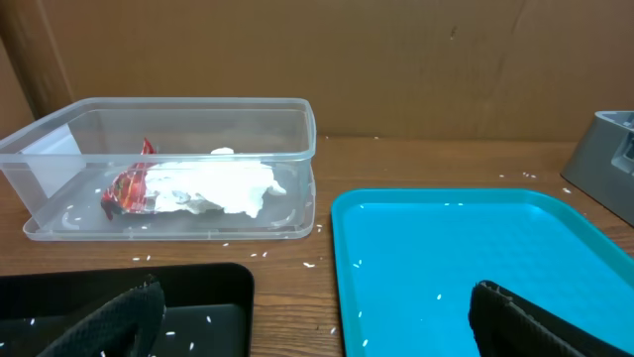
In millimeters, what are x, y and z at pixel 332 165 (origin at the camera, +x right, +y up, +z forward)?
(23, 24, 521)

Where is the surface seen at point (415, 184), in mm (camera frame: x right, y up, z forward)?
(143, -7, 474)

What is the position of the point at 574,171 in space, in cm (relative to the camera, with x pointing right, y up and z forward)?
(39.4, 1.4, 49.0)

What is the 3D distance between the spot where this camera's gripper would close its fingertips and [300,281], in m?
0.226

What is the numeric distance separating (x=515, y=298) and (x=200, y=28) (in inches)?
22.64

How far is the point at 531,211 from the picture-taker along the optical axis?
16.40 inches

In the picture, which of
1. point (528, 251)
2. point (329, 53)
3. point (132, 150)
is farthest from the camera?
point (329, 53)

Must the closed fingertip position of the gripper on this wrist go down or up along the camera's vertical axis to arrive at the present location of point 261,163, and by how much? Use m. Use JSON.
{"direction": "up", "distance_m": 0.050}

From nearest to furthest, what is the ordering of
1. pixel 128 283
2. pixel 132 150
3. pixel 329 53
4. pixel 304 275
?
pixel 128 283, pixel 304 275, pixel 132 150, pixel 329 53

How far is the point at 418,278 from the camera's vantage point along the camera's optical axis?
12.43 inches

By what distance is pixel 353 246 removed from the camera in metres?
0.352

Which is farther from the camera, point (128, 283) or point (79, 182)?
point (79, 182)

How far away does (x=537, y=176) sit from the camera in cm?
50.8

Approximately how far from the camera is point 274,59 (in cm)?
54.8

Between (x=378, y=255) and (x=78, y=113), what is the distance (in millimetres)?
418

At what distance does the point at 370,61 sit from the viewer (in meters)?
0.550

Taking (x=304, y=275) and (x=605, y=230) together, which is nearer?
(x=304, y=275)

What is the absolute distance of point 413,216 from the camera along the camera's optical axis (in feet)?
1.323

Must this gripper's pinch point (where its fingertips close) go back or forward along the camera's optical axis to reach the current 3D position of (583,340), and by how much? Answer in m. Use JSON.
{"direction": "back", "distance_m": 0.034}

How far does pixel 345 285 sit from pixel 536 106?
0.535m

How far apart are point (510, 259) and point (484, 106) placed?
34.8 centimetres

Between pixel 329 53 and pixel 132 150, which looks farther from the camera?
pixel 329 53

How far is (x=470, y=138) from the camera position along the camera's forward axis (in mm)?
624

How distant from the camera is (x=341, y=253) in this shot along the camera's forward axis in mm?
331

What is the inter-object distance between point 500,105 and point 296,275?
506mm

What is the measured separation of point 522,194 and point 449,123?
0.734 feet

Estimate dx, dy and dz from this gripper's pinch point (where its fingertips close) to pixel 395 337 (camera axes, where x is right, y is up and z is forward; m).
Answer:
(0.064, -0.094, 0.165)
